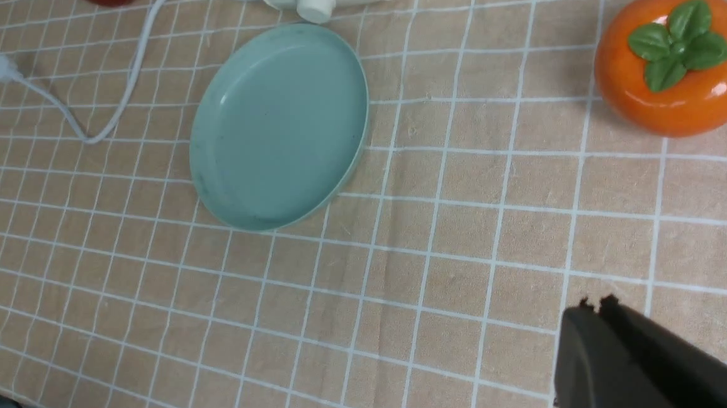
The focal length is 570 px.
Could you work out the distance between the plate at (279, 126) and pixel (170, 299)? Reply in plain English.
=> It comes to 19.2 centimetres.
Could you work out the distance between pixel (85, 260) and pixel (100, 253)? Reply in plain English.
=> It comes to 2.3 centimetres.
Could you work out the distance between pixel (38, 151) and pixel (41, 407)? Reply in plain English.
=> It comes to 30.3 centimetres.
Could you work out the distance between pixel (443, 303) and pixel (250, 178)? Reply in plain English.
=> It comes to 20.9 centimetres.
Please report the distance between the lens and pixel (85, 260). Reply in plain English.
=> It's roughly 60.7 centimetres from the lens.
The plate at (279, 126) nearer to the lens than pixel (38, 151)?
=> yes
